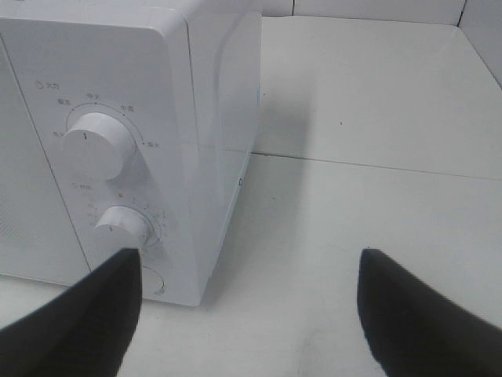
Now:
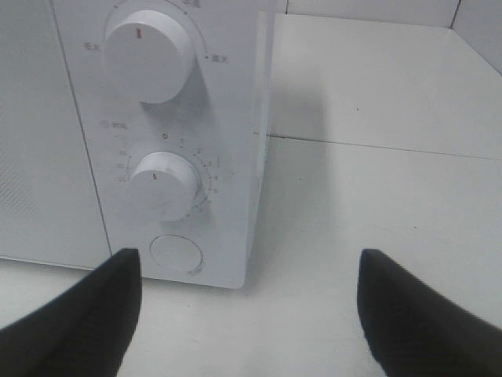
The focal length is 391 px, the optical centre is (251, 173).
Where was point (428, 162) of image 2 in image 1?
[397, 181]
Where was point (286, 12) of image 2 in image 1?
[292, 14]
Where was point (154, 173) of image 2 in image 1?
[110, 226]
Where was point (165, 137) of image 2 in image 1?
[120, 195]
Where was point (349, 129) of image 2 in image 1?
[329, 146]
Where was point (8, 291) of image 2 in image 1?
[15, 301]
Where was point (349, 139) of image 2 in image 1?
[327, 156]
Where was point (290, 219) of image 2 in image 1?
[257, 238]
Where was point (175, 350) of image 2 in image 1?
[141, 356]
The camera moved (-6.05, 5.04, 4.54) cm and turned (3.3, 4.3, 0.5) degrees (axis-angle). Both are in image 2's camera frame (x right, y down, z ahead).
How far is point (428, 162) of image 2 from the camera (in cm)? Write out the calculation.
Match in image 1: (397, 181)
Lens distortion: small
Without the rotation = (397, 181) rotated by (-3.3, -4.3, -0.5) degrees = (365, 202)
Shift in x = 365 - 428 = -63 px
Pixels from centre = 365 - 251 = 114 px
Depth = (focal length · move right - pixels from centre · move ahead) / shift = (391 · (-6.05) - 114 · 4.54) / (-63) = (-2365.55 - 517.56) / (-63) = -2883.11 / (-63) = 45.8 cm
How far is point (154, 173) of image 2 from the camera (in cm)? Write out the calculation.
Match in image 1: (110, 226)
Lens distortion: small
Without the rotation = (110, 226) rotated by (-3.3, -4.3, -0.5) degrees = (75, 253)
Shift in y = 253 - 173 = 80 px
Pixels from centre = 253 - 173 = 80 px
Depth = (focal length · move down - pixels from centre · move ahead) / shift = (391 · 5.04 - 80 · 4.54) / 80 = (1970.64 - 363.2) / 80 = 1607.44 / 80 = 20.1 cm
